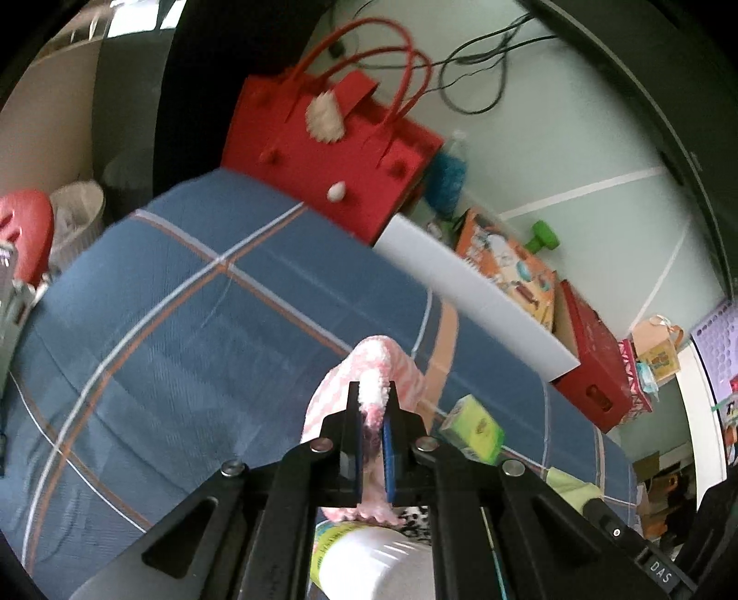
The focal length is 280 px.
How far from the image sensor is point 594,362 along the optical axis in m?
0.442

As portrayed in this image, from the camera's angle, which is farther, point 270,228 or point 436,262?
point 436,262

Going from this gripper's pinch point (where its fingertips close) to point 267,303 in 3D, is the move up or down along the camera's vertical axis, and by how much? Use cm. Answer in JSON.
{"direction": "up", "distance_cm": 4.6}

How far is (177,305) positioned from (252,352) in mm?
74

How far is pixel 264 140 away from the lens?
0.337m

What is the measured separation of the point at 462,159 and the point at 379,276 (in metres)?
0.390

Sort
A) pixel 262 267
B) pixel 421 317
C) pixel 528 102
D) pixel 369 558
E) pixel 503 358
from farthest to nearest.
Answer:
pixel 528 102 → pixel 503 358 → pixel 421 317 → pixel 262 267 → pixel 369 558

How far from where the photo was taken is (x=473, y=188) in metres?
0.566

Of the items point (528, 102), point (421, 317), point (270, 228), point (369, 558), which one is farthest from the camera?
point (528, 102)

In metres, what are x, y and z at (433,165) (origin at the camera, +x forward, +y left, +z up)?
(0.513, -0.136, 0.311)

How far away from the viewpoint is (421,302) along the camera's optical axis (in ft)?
1.100

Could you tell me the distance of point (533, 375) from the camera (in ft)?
1.219

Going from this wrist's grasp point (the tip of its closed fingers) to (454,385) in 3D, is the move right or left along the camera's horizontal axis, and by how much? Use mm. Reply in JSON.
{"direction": "right", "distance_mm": 91}

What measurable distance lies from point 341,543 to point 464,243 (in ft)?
1.436

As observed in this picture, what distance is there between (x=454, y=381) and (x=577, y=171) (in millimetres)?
559

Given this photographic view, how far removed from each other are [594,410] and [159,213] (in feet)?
2.871

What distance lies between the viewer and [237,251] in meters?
0.248

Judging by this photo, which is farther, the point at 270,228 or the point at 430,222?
the point at 430,222

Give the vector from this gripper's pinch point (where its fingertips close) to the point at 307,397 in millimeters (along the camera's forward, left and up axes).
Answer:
(77, 46, -26)

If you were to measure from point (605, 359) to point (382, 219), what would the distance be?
58.5 centimetres

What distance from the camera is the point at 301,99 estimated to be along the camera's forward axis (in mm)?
293

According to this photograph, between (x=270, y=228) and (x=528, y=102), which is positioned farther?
(x=528, y=102)

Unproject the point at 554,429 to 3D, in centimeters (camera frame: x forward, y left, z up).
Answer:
(32.7, -27.3, -16.3)

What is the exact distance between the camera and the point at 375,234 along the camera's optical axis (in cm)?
38.5

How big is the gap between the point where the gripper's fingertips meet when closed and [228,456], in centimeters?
11.3

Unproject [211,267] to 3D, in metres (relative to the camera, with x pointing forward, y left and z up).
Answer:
(0.224, 0.139, 0.045)

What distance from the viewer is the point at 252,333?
0.694 feet
